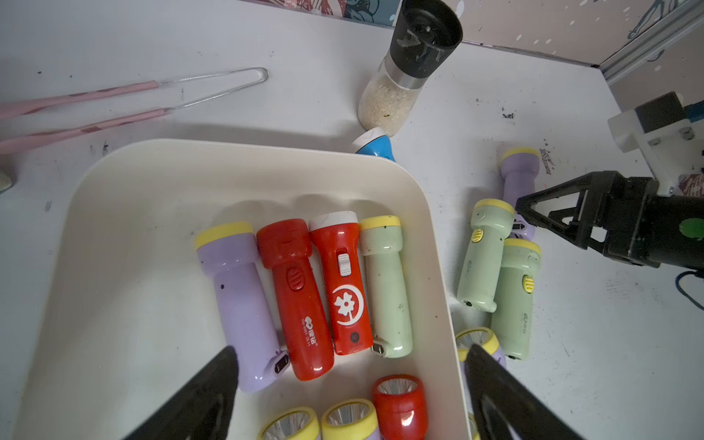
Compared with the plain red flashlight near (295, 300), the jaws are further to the right in the image.
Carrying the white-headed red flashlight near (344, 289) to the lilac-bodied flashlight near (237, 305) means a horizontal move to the left in the frame.
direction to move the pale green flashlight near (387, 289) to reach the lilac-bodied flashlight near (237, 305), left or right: left
